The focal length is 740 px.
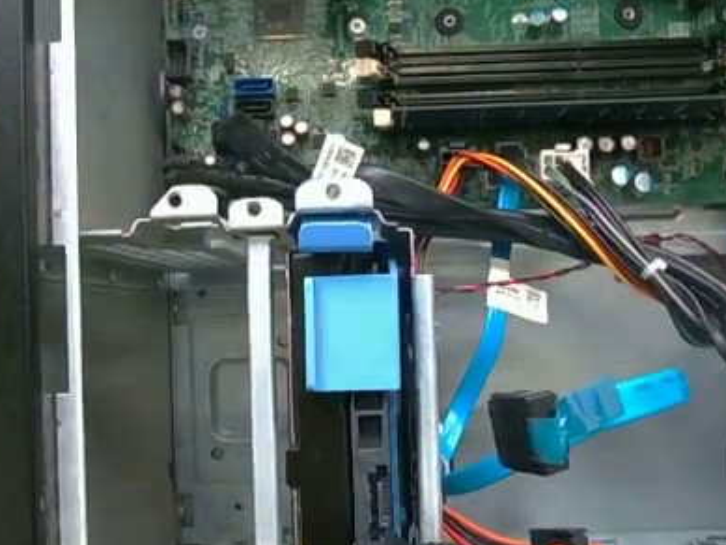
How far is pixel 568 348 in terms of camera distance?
0.32m

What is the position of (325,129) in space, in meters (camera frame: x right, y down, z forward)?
(-0.016, -0.059, 0.310)

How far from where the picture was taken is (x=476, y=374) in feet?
0.83

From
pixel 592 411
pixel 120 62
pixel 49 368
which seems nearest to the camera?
pixel 49 368

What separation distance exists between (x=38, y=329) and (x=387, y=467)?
3.25 inches

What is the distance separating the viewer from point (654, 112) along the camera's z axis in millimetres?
292

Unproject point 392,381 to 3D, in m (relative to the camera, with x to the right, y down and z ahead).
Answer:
(0.007, 0.025, 0.166)

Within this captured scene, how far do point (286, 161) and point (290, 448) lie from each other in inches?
4.30

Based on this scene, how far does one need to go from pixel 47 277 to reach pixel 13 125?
0.105 ft

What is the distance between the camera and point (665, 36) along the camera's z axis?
0.31 metres

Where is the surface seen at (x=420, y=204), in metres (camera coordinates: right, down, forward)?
(0.019, -0.022, 0.243)

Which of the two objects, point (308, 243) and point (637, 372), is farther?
point (637, 372)

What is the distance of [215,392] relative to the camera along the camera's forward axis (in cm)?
32.1

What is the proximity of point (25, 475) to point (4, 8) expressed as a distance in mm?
97

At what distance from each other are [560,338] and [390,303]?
176 mm

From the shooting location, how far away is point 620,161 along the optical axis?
30.6cm

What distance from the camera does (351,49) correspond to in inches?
12.32

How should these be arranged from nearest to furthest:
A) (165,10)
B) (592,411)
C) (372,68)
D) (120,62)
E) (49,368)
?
1. (49,368)
2. (592,411)
3. (120,62)
4. (372,68)
5. (165,10)

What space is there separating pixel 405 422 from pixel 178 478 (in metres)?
0.17

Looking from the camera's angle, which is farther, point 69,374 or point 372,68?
point 372,68

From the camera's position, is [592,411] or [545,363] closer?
[592,411]

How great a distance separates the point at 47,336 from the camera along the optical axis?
15.6cm

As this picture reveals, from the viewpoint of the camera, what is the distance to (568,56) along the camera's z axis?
0.30 meters
